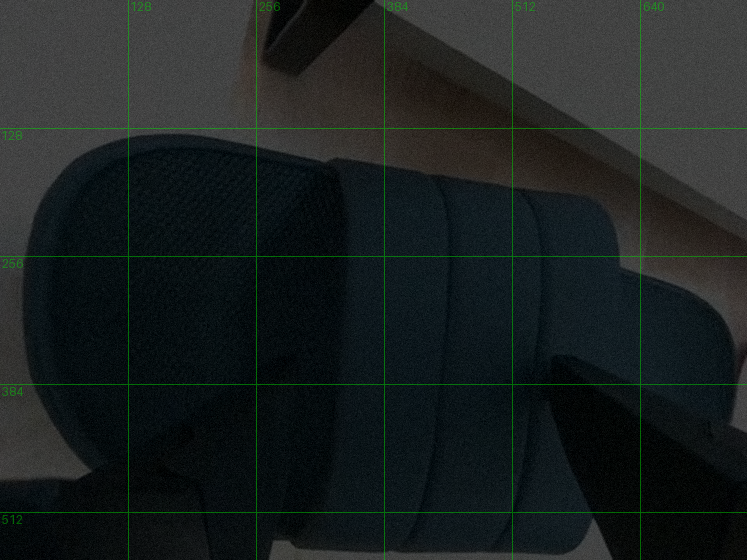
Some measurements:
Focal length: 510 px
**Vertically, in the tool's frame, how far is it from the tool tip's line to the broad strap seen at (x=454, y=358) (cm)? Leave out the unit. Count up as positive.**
1.1

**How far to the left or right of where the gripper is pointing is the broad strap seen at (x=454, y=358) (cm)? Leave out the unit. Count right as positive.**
0.4

